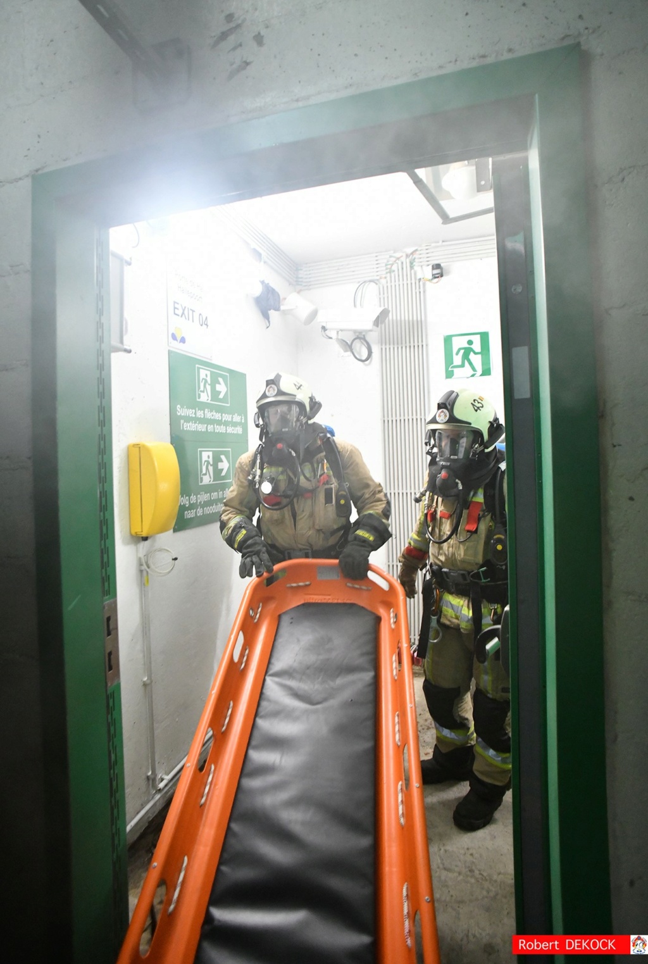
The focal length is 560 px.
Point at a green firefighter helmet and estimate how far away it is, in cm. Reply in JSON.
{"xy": [463, 424], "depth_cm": 224.7}
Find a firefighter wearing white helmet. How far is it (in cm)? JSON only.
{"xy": [464, 600], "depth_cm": 225.0}
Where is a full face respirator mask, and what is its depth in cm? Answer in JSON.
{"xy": [454, 459], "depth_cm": 222.6}
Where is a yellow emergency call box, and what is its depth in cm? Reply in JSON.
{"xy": [152, 487], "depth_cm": 208.4}
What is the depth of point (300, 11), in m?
1.11
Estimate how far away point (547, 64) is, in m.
0.99
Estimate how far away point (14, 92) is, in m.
1.28
